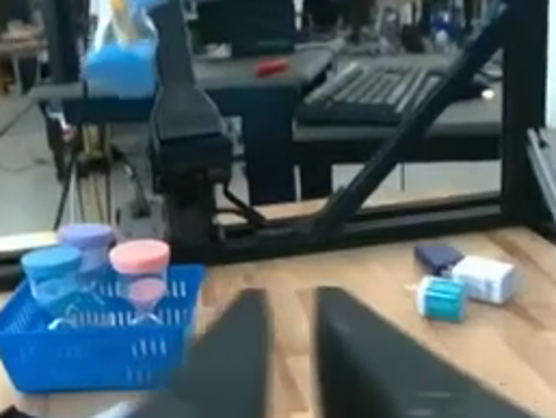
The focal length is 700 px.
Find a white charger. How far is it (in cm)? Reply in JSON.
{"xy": [490, 280], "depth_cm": 59.2}
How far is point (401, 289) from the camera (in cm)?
64.1
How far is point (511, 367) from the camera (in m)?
0.503
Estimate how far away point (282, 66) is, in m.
1.157
